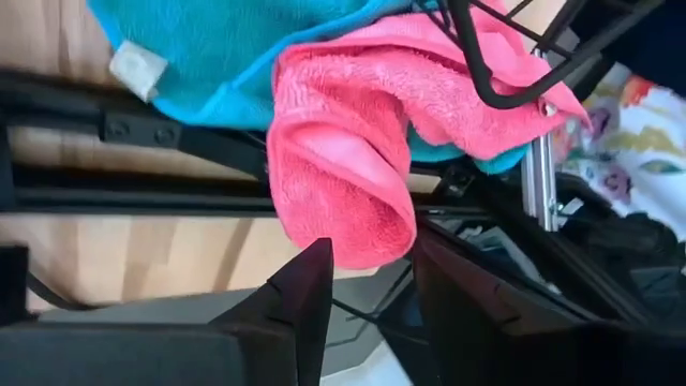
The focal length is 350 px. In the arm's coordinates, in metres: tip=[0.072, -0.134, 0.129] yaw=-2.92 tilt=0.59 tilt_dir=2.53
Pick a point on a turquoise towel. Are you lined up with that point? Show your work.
Turquoise towel: at (214, 54)
Spot straight below the gripper: (299, 132)
Error right in the image ≈ -0.023 m
Error up in the image ≈ 0.014 m
Image right, in the arm's axes = (cos(yaw), sin(yaw)) = (cos(-2.92), sin(-2.92)) = (-0.976, -0.220)
Image up, in the arm's axes = (-sin(yaw), cos(yaw)) = (0.220, -0.976)
Move = error right · image right + error up · image up = -0.023 · (-0.976, -0.220) + 0.014 · (0.220, -0.976) = (0.026, -0.009) m
New position = tip + move = (0.072, -0.134) + (0.026, -0.009) = (0.098, -0.143) m
Distance to move = √(0.026² + (-0.009)²) = 0.028 m
Lined up (within 0.02 m)? 0.028 ≥ 0.02, so no
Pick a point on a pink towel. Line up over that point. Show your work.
Pink towel: at (343, 172)
Spot straight below the gripper: (299, 132)
Error right in the image ≈ 0.013 m
Error up in the image ≈ -0.013 m
Image right, in the arm's axes = (cos(yaw), sin(yaw)) = (cos(-2.92), sin(-2.92)) = (-0.976, -0.220)
Image up, in the arm's axes = (-sin(yaw), cos(yaw)) = (0.220, -0.976)
Move = error right · image right + error up · image up = 0.013 · (-0.976, -0.220) + (-0.013) · (0.220, -0.976) = (-0.016, 0.010) m
New position = tip + move = (0.072, -0.134) + (-0.016, 0.010) = (0.056, -0.124) m
Distance to move = √((-0.016)² + 0.010²) = 0.019 m
Lined up already (within 0.02 m)? 0.019 < 0.02, so yes
